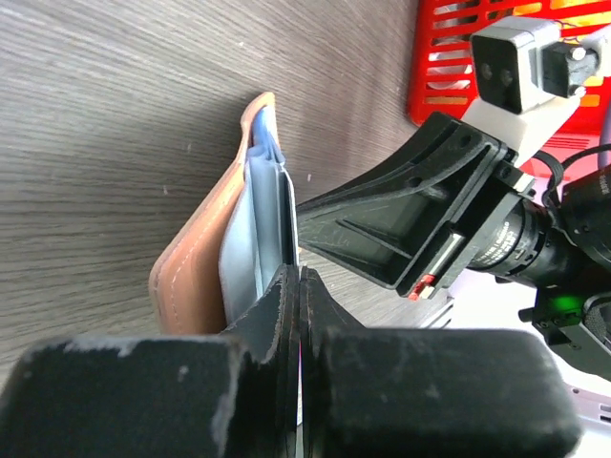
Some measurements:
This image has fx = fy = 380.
Q: Range to the spot at pixel column 38, row 317?
1. 13 cm
2. 6 cm
3. 25 cm
4. 50 cm
A: 1
Q: Compute the depth of the spot at pixel column 121, row 241 in camera coordinates.
1. 49 cm
2. 15 cm
3. 27 cm
4. 90 cm
A: 2
Q: How far from the spot at pixel column 38, row 317 is the spot at pixel column 437, row 28?
1. 40 cm
2. 68 cm
A: 1
Q: Quick one: depth of the spot at pixel column 388, row 299?
1. 92 cm
2. 42 cm
A: 2
Q: The spot at pixel column 472, row 138 and the spot at pixel column 335, row 21: how much farther off is the second one?
1. 10 cm
2. 7 cm
A: 2
